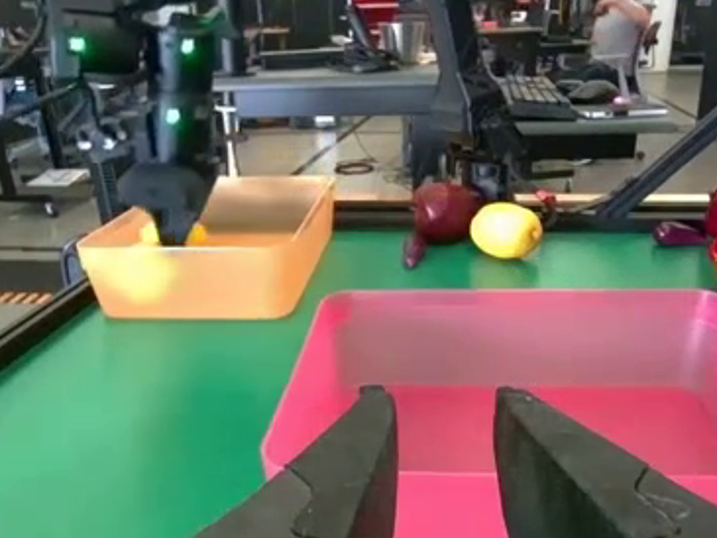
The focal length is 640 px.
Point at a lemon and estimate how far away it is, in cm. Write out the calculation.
Pixel: (507, 230)
Endpoints: (470, 230), (543, 230)
Span in pixels = 543 - 470 = 73 px
True span: about 7.4 cm
Distance = focal length * true span / span in pixels = 640 * 7.4 / 73 = 64.9 cm
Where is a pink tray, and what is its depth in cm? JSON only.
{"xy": [655, 364], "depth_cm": 42.0}
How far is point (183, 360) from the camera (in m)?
0.487
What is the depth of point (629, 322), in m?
0.411
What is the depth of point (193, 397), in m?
0.437
